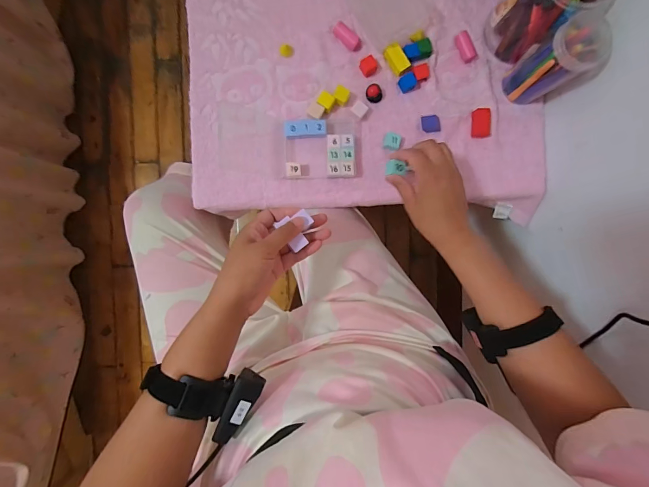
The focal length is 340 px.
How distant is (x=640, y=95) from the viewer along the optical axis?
0.419 m

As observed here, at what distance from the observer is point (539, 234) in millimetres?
574

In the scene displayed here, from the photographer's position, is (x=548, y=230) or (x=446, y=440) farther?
(x=548, y=230)

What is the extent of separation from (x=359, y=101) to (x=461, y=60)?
0.612 ft

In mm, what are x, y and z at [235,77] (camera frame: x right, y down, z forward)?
(-142, -264, 533)

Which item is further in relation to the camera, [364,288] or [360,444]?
[364,288]

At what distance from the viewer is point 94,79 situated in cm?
103.0

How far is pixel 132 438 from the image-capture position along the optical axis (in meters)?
0.303

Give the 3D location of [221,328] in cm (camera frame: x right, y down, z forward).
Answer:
(-10.5, 8.6, 34.1)

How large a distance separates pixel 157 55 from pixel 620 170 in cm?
124.7

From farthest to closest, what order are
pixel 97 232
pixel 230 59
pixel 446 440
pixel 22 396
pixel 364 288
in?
pixel 97 232 → pixel 22 396 → pixel 230 59 → pixel 364 288 → pixel 446 440

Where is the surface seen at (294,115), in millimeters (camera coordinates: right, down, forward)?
(-47, -203, 532)

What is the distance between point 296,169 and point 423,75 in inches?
9.83

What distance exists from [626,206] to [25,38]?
128.0 cm

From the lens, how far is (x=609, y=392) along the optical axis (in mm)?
319

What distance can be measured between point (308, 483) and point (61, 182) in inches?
40.82

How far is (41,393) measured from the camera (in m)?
0.837

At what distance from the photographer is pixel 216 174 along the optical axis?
1.723 feet

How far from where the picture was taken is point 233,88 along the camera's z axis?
531 millimetres

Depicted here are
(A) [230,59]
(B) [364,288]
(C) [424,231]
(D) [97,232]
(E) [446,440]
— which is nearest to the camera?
(E) [446,440]

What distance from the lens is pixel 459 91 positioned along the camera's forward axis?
21.38 inches

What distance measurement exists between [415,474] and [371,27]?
1.909ft
